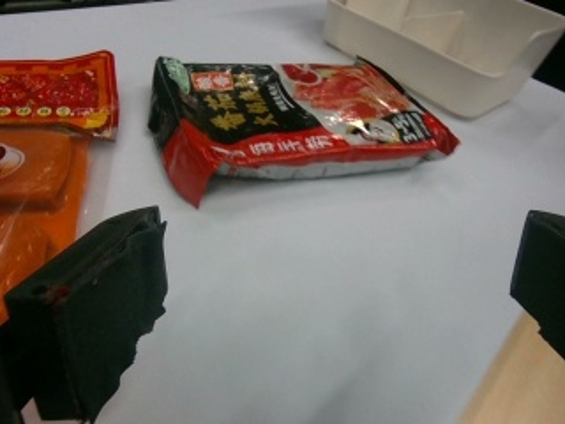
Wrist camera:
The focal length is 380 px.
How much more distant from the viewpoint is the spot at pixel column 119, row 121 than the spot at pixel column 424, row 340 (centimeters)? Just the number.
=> 9.3
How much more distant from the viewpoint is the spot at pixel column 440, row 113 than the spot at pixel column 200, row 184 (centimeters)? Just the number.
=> 14.8
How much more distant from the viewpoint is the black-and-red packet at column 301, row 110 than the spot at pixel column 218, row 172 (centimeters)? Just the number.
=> 4.2
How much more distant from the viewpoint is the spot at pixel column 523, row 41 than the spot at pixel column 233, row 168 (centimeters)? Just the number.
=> 15.9
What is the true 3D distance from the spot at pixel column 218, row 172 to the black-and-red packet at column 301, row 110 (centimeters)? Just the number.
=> 8.6
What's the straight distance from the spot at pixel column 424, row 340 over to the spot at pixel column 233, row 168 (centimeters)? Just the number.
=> 14.8
